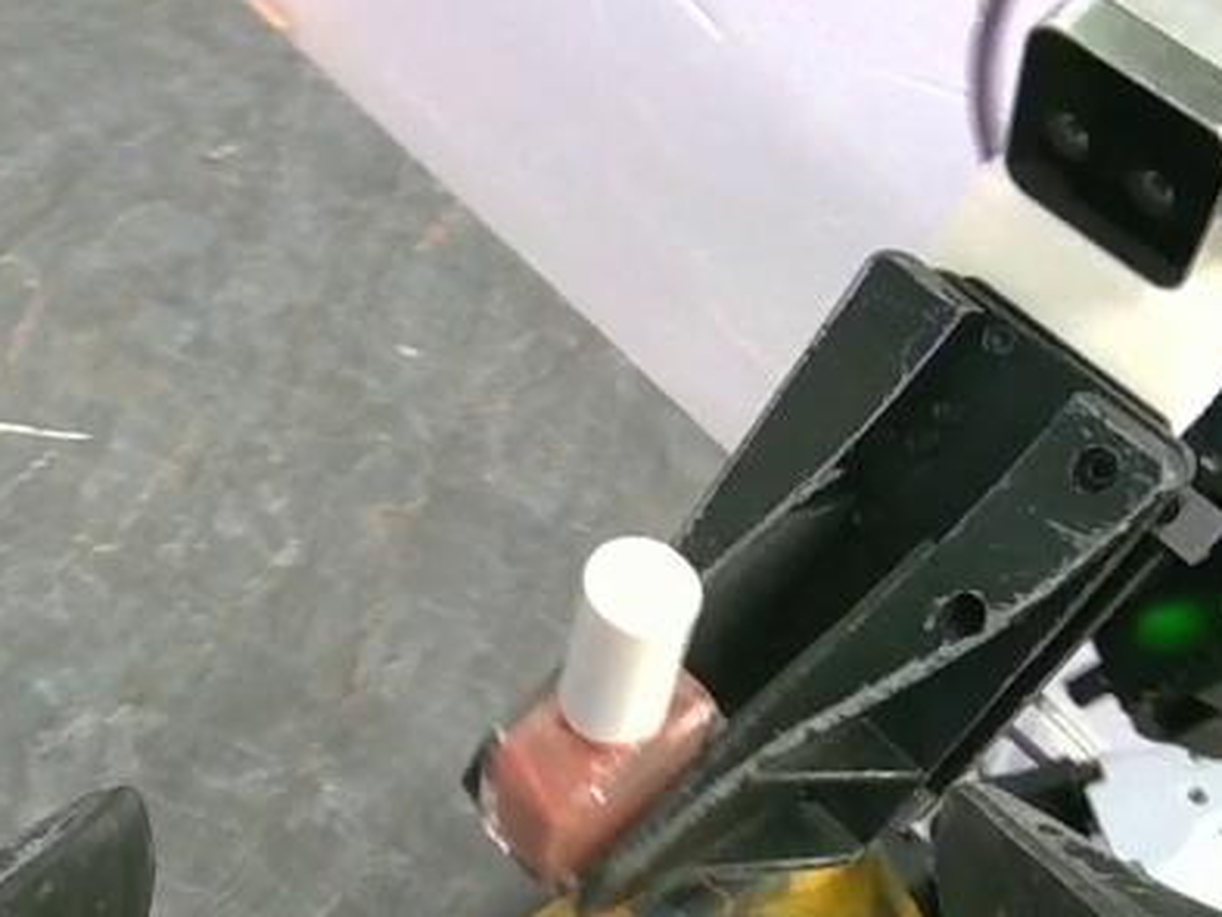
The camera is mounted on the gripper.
Operator: What's the grasp width for the white cap at [635, 582], in millimetres?
Robot: Roughly 16 mm
Operator: Distance from the bottle at [601, 744] to the white cap at [635, 582], in millimetres?
Robot: Roughly 31 mm
Operator: What's the depth of the white cap at [635, 582] in this frame, in millimetres?
Robot: Roughly 180 mm
